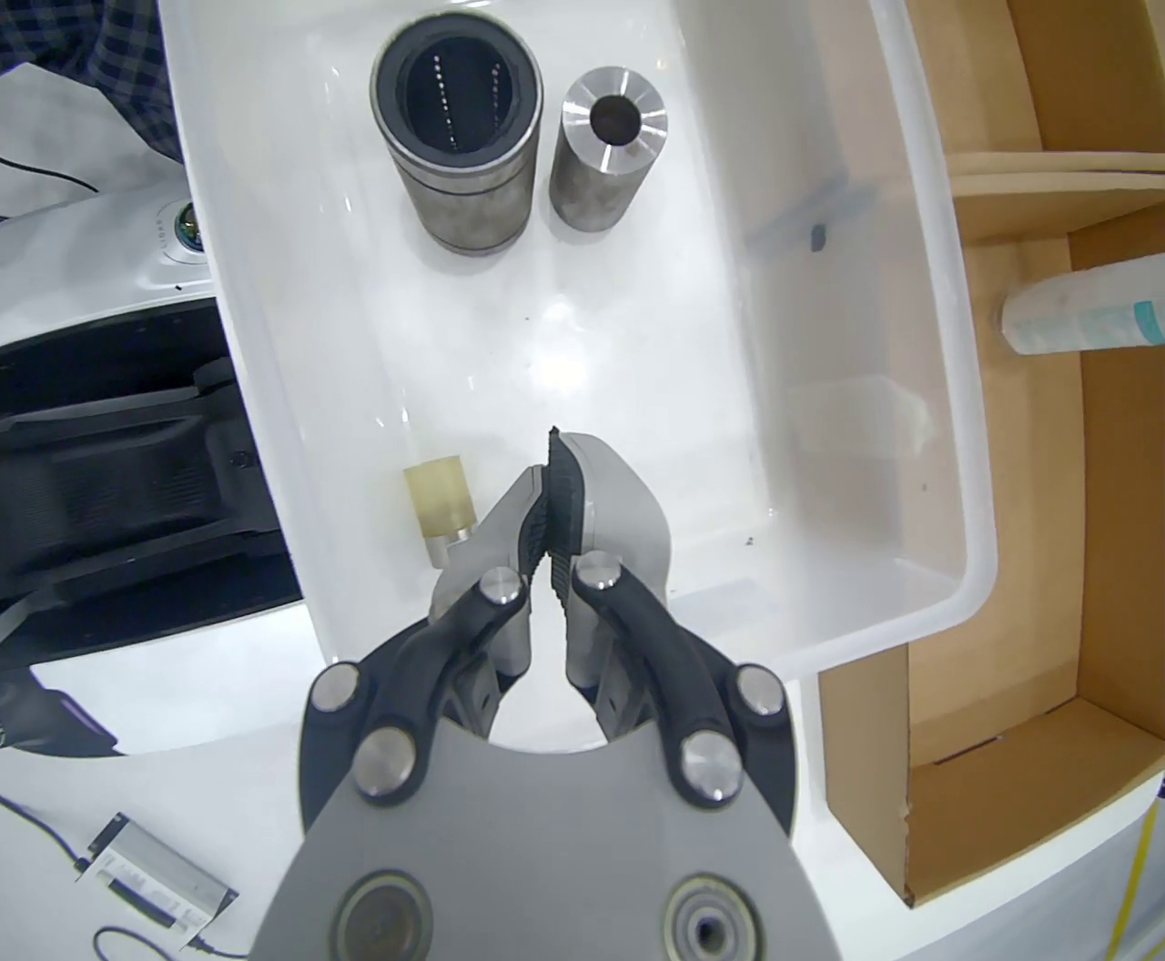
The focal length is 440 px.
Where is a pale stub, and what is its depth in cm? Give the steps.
Position in the image: (439, 503)
Edges: (416, 519), (473, 504)
Apparent size = √((473 − 416)² + (519 − 504)²) = 59 px
True size ≈ 2.6 cm
Distance = focal length × true size ÷ apparent size = 440 × 2.6 ÷ 59 = 19.4 cm
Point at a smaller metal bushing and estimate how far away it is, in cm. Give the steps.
Position in the image: (610, 150)
Edges: (557, 140), (657, 158)
Apparent size = √((657 − 557)² + (158 − 140)²) = 102 px
True size ≈ 3.6 cm
Distance = focal length × true size ÷ apparent size = 440 × 3.6 ÷ 102 = 15.5 cm
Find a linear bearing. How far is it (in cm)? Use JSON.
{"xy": [457, 136], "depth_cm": 16.0}
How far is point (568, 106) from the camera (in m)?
0.15
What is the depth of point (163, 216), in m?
0.39
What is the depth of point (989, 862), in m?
0.19
